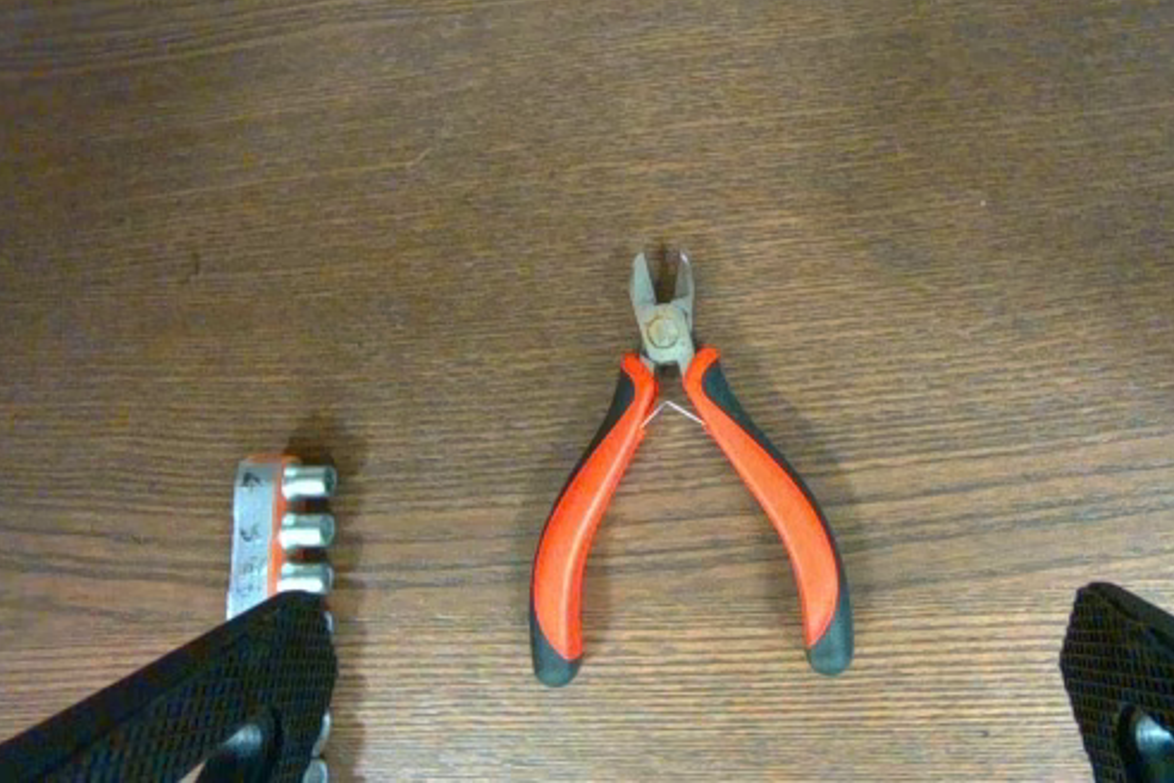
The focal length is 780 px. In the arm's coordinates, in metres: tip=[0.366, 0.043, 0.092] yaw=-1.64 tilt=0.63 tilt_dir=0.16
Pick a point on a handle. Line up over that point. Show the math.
Handle: pixel (788, 504)
Going straight down, the gripper lands at: (763, 556)
Gap right in the image ≈ 0.007 m
Gap up in the image ≈ 0.013 m
Image right, in the arm's axes = (cos(yaw), sin(yaw)) = (cos(-1.64), sin(-1.64)) = (-0.069, -0.998)
Image up, in the arm's axes = (-sin(yaw), cos(yaw)) = (0.998, -0.069)
Move = gap right × image right + gap up × image up = 0.007 × (-0.069, -0.998) + 0.013 × (0.998, -0.069) = (0.012, -0.008) m
New position = tip + move = (0.366, 0.043) + (0.012, -0.008) = (0.378, 0.035) m
Distance to move = √(0.012² + (-0.008)²) = 0.014 m
Lined up already (within 0.02 m)? 0.014 < 0.02, so yes
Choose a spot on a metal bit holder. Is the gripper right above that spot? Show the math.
Metal bit holder: pixel (285, 488)
Going straight down, the gripper lands at: (763, 556)
Gap right in the image ≈ -0.121 m
Gap up in the image ≈ 0.015 m
Image right, in the arm's axes = (cos(yaw), sin(yaw)) = (cos(-1.64), sin(-1.64)) = (-0.069, -0.998)
Image up, in the arm's axes = (-sin(yaw), cos(yaw)) = (0.998, -0.069)
Move = gap right × image right + gap up × image up = -0.121 × (-0.069, -0.998) + 0.015 × (0.998, -0.069) = (0.023, 0.120) m
New position = tip + move = (0.366, 0.043) + (0.023, 0.120) = (0.389, 0.163) m
Distance to move = √(0.023² + 0.120²) = 0.122 m
Lined up (within 0.02 m)? 0.122 ≥ 0.02, so no
